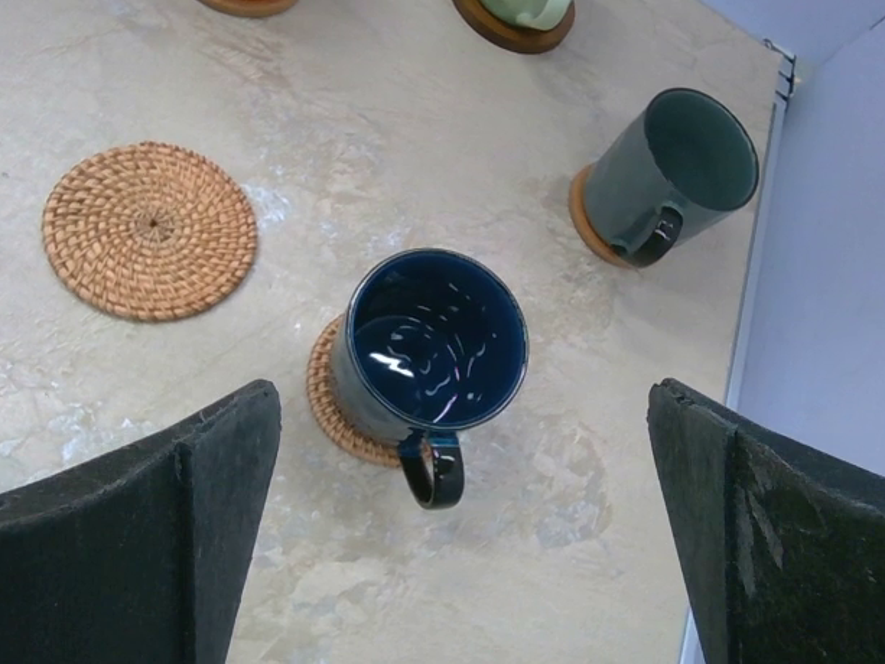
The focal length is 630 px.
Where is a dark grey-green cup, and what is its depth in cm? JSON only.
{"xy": [644, 181], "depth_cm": 38.9}
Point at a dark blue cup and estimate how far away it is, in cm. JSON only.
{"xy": [430, 339], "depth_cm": 37.0}
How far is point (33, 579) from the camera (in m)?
0.065
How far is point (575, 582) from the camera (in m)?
0.377
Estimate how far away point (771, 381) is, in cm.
47.5
